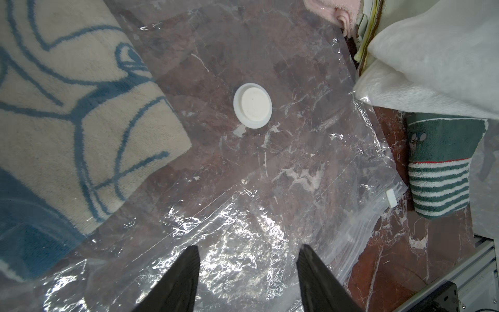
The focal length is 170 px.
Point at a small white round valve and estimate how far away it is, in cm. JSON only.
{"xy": [252, 98], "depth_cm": 21.4}
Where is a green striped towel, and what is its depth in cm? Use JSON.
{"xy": [444, 137], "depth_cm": 30.7}
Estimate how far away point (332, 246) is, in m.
0.27
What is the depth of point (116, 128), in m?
0.15
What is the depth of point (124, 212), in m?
0.18
